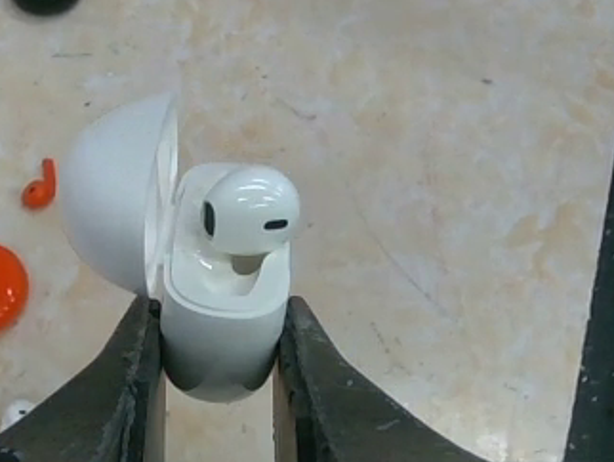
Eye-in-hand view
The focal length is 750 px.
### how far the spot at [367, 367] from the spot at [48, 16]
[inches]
11.5

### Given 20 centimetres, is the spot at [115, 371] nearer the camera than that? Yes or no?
Yes.

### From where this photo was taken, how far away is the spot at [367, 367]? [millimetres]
383

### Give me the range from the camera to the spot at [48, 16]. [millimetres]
456

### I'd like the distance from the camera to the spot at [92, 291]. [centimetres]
37.7

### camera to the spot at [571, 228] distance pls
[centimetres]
44.2

